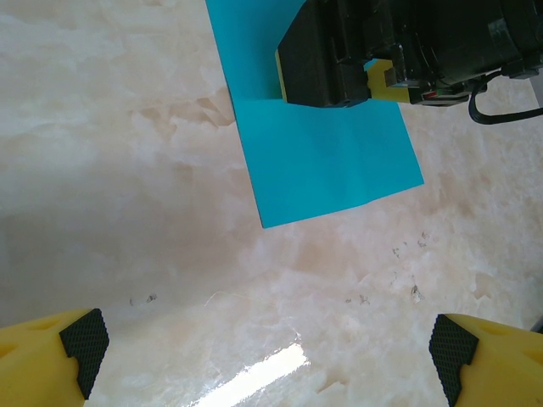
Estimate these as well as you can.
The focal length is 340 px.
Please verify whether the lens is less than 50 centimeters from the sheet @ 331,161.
yes
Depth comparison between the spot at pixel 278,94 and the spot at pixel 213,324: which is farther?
the spot at pixel 278,94
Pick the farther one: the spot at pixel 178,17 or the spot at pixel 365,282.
the spot at pixel 365,282
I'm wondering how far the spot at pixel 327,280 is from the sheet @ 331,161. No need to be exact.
9 centimeters
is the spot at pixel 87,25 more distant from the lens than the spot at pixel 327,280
no
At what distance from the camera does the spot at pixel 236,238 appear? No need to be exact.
20 centimeters
